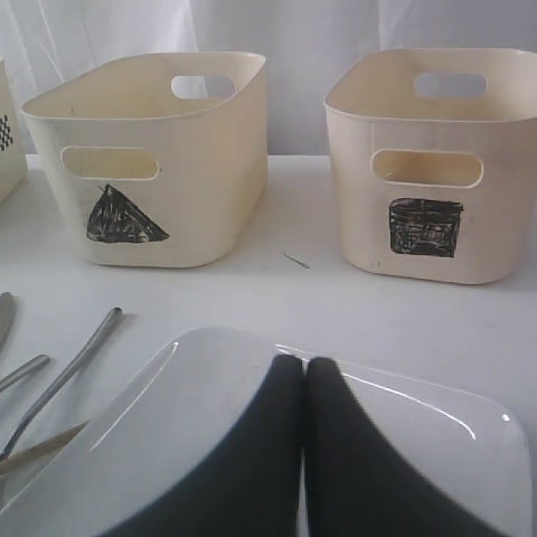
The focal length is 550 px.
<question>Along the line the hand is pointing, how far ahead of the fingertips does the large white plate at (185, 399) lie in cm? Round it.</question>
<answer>19</answer>
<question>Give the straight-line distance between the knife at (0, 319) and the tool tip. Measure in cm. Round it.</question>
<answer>39</answer>
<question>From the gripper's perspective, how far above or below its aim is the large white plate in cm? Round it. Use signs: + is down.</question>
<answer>+13</answer>
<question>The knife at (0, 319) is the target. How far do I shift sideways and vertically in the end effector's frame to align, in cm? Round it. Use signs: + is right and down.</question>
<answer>(-23, +13)</answer>
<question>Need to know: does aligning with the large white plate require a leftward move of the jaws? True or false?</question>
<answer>true</answer>
